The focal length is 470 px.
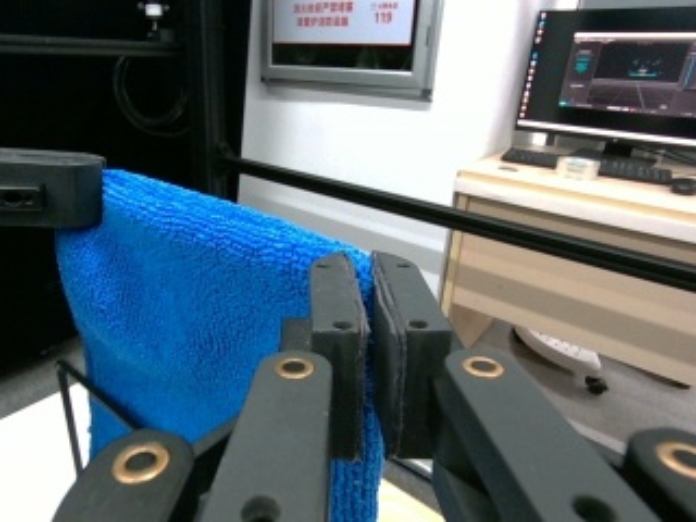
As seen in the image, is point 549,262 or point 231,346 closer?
point 231,346

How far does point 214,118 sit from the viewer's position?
4.652 ft

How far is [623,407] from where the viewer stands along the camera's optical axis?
1588mm

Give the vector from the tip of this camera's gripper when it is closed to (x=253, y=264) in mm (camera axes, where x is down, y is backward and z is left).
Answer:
(-6, -9, 26)

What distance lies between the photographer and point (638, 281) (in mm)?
1194

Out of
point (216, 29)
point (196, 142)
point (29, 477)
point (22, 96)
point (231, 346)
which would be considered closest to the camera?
point (231, 346)

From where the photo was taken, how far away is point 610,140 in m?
1.487

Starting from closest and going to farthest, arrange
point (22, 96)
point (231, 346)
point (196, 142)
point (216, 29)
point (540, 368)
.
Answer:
1. point (231, 346)
2. point (22, 96)
3. point (216, 29)
4. point (196, 142)
5. point (540, 368)

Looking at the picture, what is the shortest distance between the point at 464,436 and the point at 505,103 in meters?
1.599

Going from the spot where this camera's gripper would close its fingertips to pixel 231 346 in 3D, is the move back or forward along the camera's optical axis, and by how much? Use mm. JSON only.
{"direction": "forward", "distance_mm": 28}

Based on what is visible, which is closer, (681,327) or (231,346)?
(231,346)

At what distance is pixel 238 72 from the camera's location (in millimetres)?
1392

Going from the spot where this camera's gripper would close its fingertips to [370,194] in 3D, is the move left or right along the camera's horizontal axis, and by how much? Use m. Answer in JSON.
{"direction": "right", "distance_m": 0.052}

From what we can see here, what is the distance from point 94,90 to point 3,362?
0.879m

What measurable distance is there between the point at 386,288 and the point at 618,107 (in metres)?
1.622

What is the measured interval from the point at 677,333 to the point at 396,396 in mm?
1351

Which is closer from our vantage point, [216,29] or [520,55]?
[216,29]

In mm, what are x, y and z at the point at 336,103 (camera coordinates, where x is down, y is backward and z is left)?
(-495, -1484, 40)

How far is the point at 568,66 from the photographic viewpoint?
148.3 centimetres

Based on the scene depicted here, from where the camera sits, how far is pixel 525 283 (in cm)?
136.5

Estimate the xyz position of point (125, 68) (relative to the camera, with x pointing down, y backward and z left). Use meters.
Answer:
(-0.554, -1.313, 0.642)

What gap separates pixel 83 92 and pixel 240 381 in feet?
4.587

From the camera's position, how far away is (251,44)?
1566 millimetres

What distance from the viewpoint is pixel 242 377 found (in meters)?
0.142

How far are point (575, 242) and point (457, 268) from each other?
57.7 centimetres

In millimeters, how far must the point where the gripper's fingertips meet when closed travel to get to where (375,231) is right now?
1442

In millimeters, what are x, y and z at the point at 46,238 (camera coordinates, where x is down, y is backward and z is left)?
(-70, -1385, 925)
